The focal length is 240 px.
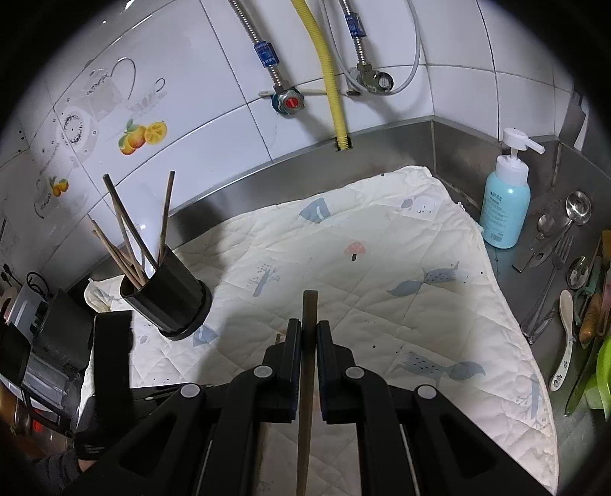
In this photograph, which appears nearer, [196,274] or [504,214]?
[504,214]

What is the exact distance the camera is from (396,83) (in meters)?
0.291

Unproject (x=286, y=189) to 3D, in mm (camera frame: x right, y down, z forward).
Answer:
(-35, -123, 377)

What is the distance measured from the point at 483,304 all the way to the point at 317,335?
0.694 ft

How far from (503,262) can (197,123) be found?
0.490 m

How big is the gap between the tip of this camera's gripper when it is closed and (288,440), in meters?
0.140

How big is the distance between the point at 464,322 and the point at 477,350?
3.4cm

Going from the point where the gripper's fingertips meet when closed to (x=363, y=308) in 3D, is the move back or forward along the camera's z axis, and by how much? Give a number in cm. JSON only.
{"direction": "forward", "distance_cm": 12.5}

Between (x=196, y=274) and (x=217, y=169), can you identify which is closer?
(x=217, y=169)

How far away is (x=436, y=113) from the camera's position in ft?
1.077

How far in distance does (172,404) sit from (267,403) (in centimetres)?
3.1

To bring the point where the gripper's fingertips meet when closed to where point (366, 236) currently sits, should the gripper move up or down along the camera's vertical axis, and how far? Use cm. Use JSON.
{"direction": "up", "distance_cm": 7.4}

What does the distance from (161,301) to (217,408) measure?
0.853 feet

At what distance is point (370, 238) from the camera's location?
31.8cm

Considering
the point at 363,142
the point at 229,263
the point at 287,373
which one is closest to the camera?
the point at 287,373

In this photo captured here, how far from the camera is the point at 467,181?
317 millimetres

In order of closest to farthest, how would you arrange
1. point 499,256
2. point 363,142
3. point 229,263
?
point 499,256 → point 363,142 → point 229,263

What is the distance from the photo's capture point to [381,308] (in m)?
0.245

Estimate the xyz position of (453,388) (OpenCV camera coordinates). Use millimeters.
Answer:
(133, 114, 161)

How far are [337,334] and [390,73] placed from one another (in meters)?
0.410

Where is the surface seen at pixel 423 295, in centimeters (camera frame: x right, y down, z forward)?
(12.9, 3.5, 23.6)

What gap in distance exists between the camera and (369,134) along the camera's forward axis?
33.7 cm

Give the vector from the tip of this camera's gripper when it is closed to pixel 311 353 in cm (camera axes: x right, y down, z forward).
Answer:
(0.1, 1.0, -1.5)

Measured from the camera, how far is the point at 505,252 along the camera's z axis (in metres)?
0.239

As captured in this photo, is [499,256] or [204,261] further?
[204,261]

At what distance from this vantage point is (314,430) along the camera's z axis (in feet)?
0.577

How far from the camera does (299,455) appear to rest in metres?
0.095
